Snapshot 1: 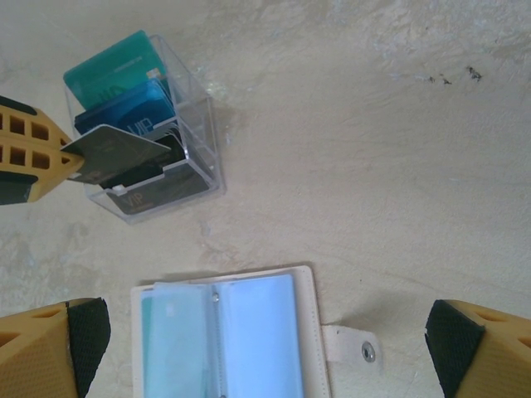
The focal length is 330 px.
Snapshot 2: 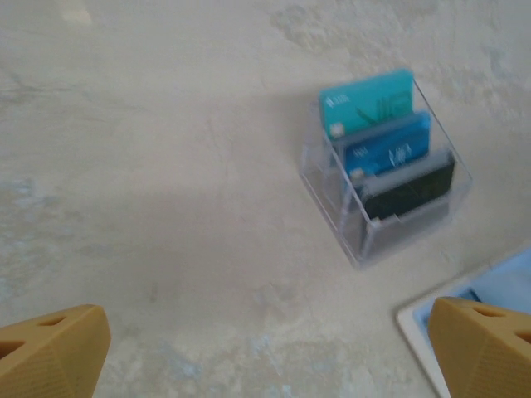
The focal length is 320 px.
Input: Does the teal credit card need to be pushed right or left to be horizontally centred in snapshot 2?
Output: Left.
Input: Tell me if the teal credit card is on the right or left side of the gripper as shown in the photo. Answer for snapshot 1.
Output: Left.
